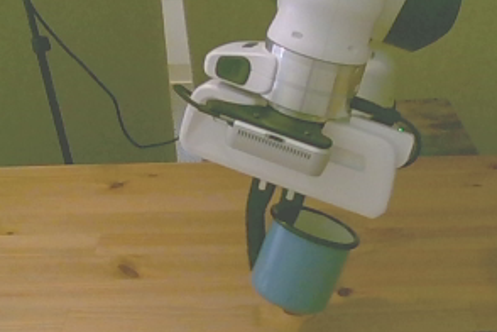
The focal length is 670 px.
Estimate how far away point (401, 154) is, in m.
0.572
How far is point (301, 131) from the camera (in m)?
0.578
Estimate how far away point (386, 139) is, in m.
0.557
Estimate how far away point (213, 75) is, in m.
0.565
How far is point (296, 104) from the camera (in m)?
0.541
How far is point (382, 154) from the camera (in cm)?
56.2
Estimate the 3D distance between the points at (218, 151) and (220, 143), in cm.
0.8
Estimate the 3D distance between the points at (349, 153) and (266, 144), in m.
0.073
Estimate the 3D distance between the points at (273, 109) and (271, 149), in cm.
3.9
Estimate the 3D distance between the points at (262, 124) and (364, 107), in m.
0.089
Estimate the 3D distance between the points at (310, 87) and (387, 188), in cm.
11.2
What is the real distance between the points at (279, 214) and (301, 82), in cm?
13.6
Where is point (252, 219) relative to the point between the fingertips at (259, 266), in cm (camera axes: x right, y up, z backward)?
-0.6, 4.7, 2.9
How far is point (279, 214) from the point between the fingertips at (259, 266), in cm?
6.7
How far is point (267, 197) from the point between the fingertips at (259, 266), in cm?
8.0
